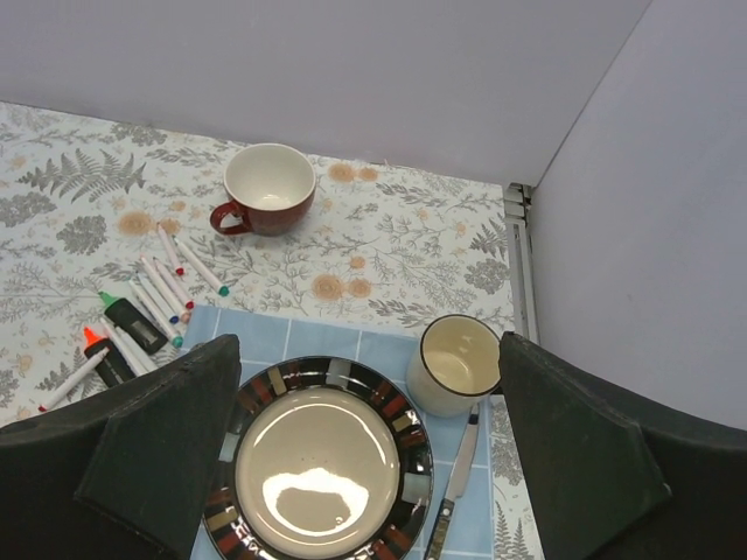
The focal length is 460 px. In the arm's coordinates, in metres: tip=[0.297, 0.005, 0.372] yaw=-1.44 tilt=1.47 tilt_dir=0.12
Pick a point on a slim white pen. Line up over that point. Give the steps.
Slim white pen: pixel (97, 358)
Spot straight below the gripper: (322, 506)
Error right in the picture ≈ -0.238 m
Error up in the picture ≈ 0.128 m
Picture right, in the arm's axes = (cos(yaw), sin(yaw)) = (cos(-1.44), sin(-1.44)) = (0.130, -0.991)
Picture up, in the arm's axes = (-sin(yaw), cos(yaw)) = (0.991, 0.130)
Move = error right × picture right + error up × picture up = -0.238 × (0.130, -0.991) + 0.128 × (0.991, 0.130) = (0.096, 0.252) m
Target = tip + move = (0.297, 0.005) + (0.096, 0.252) = (0.393, 0.257) m
Length of the move = √(0.096² + 0.252²) = 0.270 m
Already lined up (within 0.02 m)? 0.270 ≥ 0.02, so no
